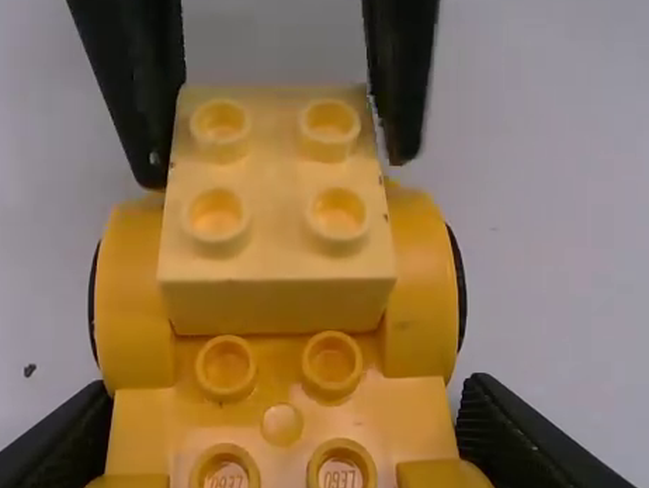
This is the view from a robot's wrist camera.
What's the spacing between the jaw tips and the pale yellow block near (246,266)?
approximately 0.034 meters

